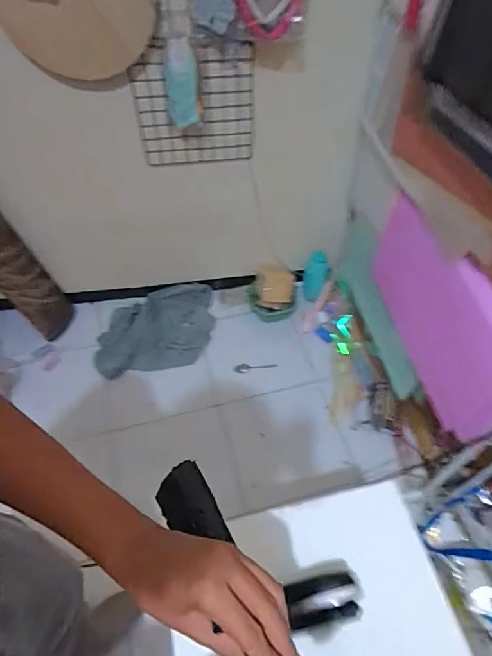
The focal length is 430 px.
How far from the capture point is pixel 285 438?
152.0cm

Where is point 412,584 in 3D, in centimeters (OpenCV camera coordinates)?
(25.6, 39.4, 65.6)

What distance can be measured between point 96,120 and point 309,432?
3.923 ft

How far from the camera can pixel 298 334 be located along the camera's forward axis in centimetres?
172.5

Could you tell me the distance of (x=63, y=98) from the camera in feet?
3.689

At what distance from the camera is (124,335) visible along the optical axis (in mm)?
1662

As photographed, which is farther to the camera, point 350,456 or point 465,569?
point 350,456

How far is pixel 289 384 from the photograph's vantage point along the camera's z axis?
1.615 metres

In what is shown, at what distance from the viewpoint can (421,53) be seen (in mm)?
901

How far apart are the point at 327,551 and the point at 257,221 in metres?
1.340

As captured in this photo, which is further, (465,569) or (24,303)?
(24,303)

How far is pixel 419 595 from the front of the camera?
25.49 inches

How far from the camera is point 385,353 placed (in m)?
1.617

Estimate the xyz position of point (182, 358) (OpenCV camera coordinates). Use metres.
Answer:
(-0.247, 0.119, 1.667)

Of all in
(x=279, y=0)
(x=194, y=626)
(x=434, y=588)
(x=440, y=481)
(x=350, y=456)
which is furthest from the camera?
(x=350, y=456)

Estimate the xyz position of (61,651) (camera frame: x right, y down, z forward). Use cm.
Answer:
(-40.3, 70.7, 93.3)

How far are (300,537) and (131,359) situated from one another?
1.118 metres

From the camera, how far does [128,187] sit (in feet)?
4.781

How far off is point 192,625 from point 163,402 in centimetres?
127.5

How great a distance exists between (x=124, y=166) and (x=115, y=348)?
0.665 m

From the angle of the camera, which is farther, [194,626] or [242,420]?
[242,420]

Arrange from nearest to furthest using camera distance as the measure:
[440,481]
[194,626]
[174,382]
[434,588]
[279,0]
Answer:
[194,626] → [434,588] → [279,0] → [440,481] → [174,382]

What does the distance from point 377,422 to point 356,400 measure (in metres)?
0.111
